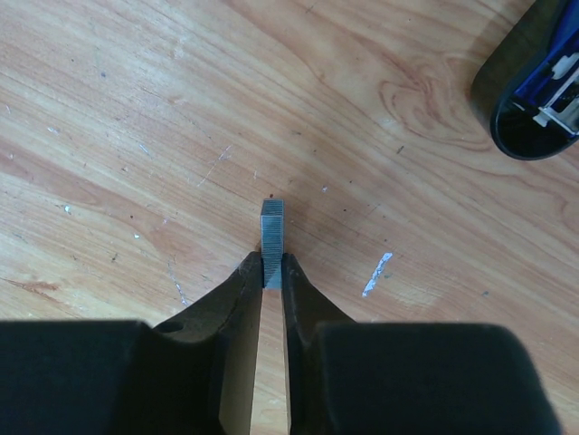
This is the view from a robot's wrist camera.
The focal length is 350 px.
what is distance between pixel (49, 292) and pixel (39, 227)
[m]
About 0.04 m.
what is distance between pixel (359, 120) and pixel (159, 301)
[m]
About 0.12 m.
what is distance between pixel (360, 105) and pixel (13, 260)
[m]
About 0.17 m.
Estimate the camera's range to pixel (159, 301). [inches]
About 7 in.
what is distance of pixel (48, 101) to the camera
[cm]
About 12 cm.
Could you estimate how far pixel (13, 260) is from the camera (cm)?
About 16 cm.
